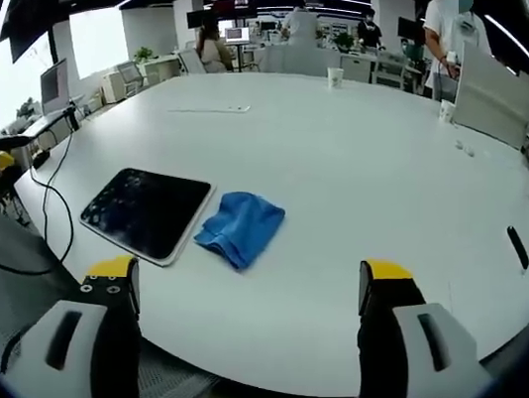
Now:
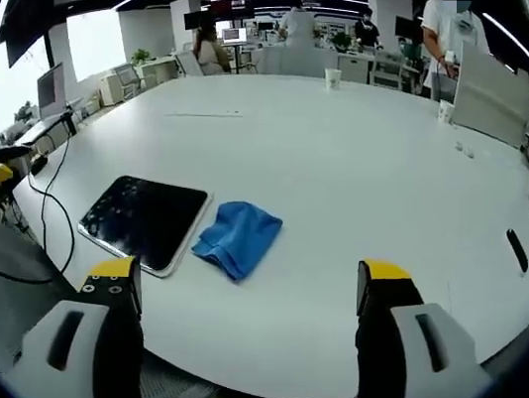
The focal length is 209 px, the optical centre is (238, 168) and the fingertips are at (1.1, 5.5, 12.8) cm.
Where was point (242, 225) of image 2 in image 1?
[245, 215]
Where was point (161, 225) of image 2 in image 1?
[164, 216]
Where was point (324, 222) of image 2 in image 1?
[326, 215]
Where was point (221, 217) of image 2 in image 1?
[224, 207]
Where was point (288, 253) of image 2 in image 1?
[291, 243]
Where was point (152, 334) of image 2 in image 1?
[150, 323]
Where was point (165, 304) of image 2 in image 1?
[167, 293]
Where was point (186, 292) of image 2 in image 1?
[188, 281]
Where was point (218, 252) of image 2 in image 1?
[221, 241]
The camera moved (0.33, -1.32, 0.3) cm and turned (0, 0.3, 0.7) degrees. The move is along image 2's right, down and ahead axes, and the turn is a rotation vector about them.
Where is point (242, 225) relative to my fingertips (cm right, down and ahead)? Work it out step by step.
In image 1: (245, 215)
Lens distortion: too large to triangulate
Estimated depth ≈ 26.3 cm
Right of the camera ≈ 0.5 cm
Down from the camera ≈ 7.4 cm
From the fingertips = (right, down, depth) − fingertips = (0.5, 7.4, 26.3) − (1.1, 5.5, 12.8) = (-0.6, 1.9, 13.5) cm
Between the fingers? no
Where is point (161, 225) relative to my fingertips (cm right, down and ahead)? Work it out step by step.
In image 1: (164, 216)
Lens distortion: small
Without the rotation = (164, 216) rotated by (0, -0.3, -0.7) degrees = (163, 217)
Shift in y = 217 − 225 = -8 px, too small to triangulate
Estimated depth ≈ 29.5 cm
Right of the camera ≈ -11.7 cm
Down from the camera ≈ 8.8 cm
From the fingertips = (right, down, depth) − fingertips = (-11.7, 8.8, 29.5) − (1.1, 5.5, 12.8) = (-12.8, 3.3, 16.7) cm
Between the fingers? no
